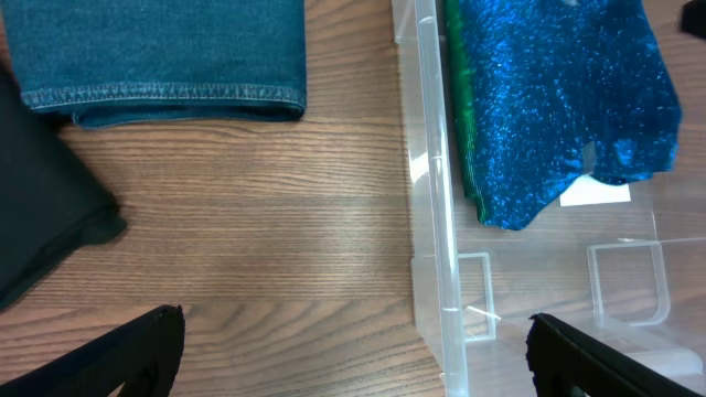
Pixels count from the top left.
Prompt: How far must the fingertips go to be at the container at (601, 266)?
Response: The container at (601, 266) lies roughly 339 mm from the fingertips.

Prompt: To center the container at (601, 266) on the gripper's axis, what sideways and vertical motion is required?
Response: The sideways and vertical offset from the gripper's axis to the container at (601, 266) is 235 mm right and 133 mm down.

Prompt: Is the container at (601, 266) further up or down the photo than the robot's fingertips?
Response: In the photo, the container at (601, 266) appears further up.

